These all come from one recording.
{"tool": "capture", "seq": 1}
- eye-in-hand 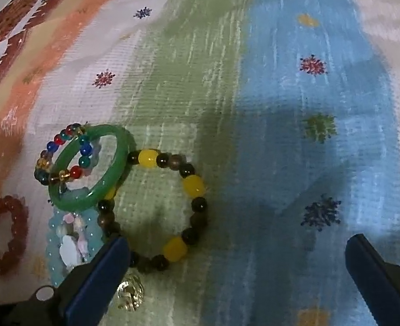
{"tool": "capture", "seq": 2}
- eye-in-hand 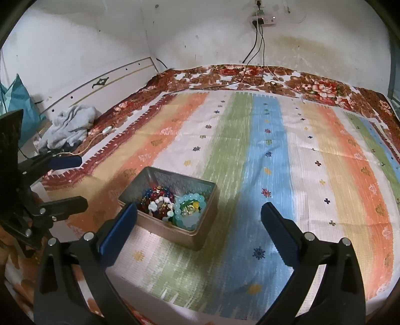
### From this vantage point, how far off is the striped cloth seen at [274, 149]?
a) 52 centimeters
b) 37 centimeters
b) 37 centimeters

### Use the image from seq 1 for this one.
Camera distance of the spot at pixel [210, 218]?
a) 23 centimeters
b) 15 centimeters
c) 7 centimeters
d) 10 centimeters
b) 15 centimeters

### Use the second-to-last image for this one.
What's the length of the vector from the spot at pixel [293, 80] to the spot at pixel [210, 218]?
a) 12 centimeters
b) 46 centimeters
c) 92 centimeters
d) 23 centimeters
a) 12 centimeters

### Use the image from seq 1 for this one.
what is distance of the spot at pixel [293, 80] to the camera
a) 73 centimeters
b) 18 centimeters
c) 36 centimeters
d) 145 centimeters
b) 18 centimeters

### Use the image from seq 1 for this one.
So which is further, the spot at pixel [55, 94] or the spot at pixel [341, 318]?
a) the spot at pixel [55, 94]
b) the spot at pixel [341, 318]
a) the spot at pixel [55, 94]

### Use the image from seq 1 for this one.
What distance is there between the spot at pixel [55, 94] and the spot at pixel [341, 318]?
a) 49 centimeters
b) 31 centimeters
b) 31 centimeters

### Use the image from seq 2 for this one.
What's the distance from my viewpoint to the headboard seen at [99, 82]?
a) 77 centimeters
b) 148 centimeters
a) 77 centimeters

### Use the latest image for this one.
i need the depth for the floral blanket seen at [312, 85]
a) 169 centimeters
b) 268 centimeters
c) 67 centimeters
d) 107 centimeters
c) 67 centimeters

